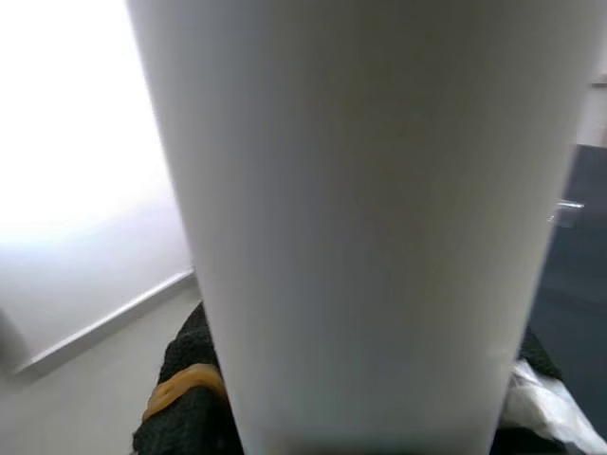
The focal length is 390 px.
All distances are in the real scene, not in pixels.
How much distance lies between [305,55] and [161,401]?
0.201 feet

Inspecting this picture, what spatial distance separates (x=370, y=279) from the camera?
0.051 meters

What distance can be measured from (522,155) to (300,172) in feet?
0.090

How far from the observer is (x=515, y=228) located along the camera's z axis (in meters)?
0.050

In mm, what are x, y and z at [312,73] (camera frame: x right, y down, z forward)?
(1, -17, 43)

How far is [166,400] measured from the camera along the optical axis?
0.219ft

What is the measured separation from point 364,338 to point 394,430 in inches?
0.74

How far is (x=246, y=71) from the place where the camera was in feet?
0.145

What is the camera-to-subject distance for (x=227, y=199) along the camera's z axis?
5.0 cm

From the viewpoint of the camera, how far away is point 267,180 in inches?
1.91

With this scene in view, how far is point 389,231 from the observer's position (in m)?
0.048

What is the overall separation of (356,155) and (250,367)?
1.41 inches

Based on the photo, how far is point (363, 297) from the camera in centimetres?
5.2

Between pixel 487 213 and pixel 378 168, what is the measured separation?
16 mm

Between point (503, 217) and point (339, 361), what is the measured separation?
0.029 meters

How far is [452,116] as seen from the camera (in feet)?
0.148

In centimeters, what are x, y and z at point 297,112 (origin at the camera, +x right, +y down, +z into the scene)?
(-0.1, -1.3, 4.5)

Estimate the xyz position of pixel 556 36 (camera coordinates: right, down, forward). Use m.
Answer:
(0.026, -0.019, 0.039)
